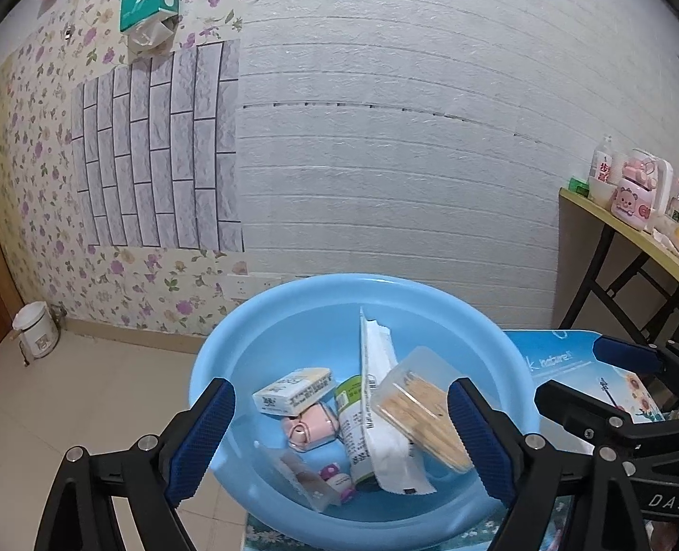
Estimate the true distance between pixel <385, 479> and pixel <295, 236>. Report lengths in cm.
approx. 69.3 cm

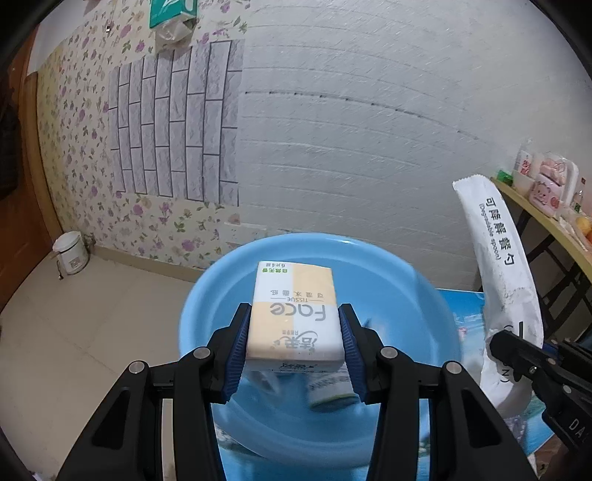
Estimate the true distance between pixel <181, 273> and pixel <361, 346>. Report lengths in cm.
approx. 115.3 cm

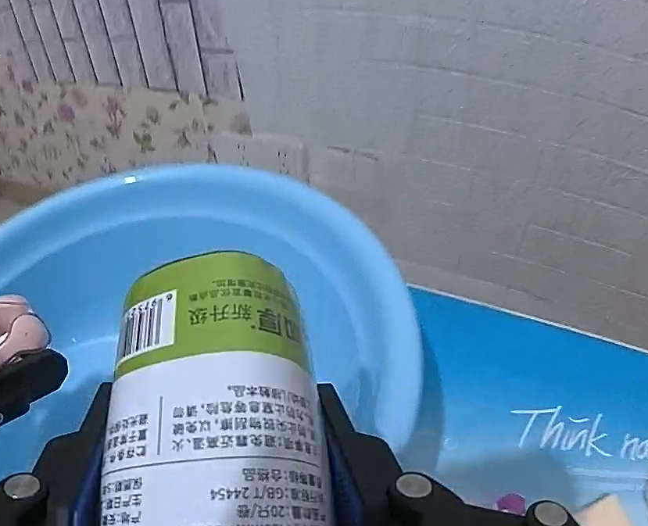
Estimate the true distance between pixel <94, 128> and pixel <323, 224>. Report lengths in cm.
approx. 99.1 cm

